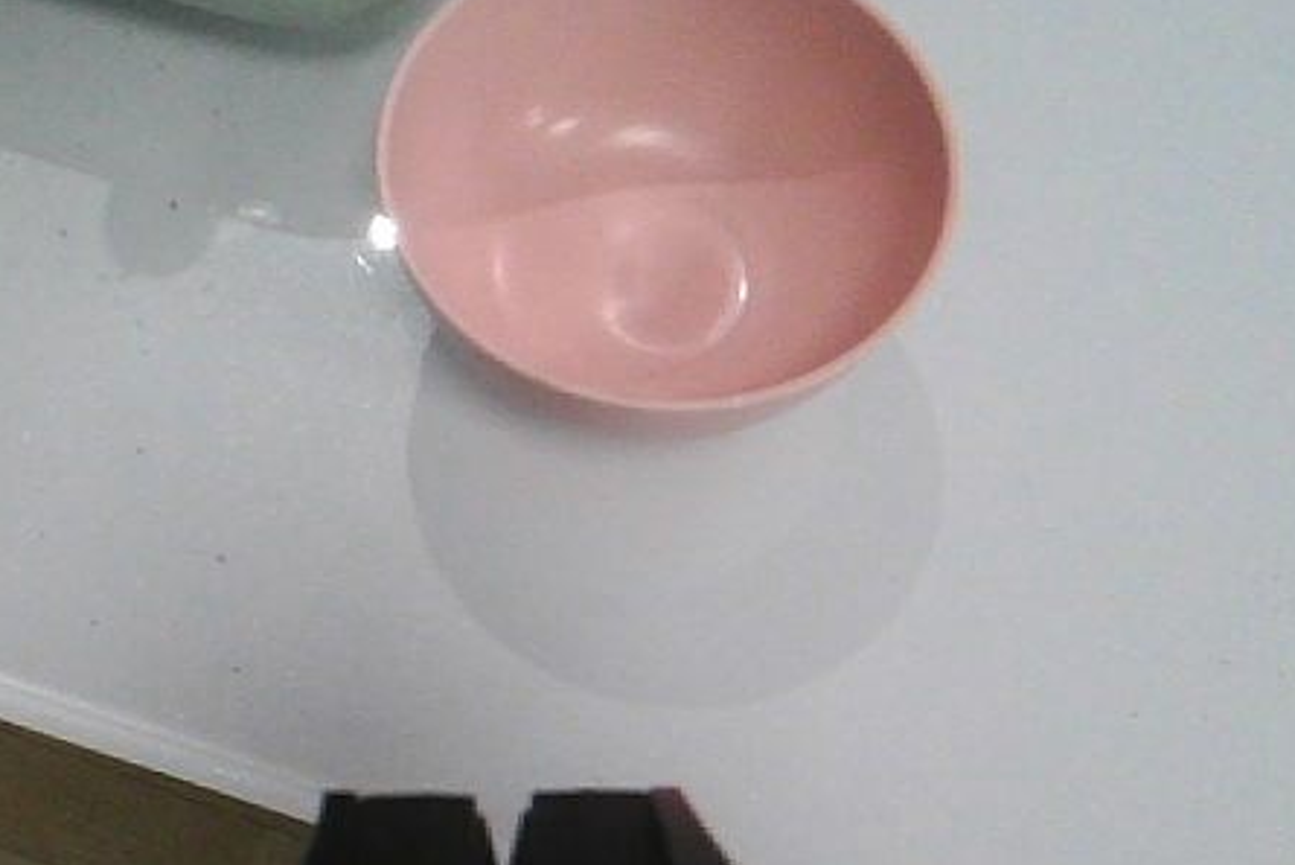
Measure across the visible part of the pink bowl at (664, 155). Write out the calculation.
Real size ~ 13.5 cm
Edge pixels: (379, 170), (953, 170)
Size in the image = 953 - 379 = 574 px
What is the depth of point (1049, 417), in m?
0.37
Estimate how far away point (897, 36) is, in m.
0.35
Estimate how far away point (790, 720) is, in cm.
34.4
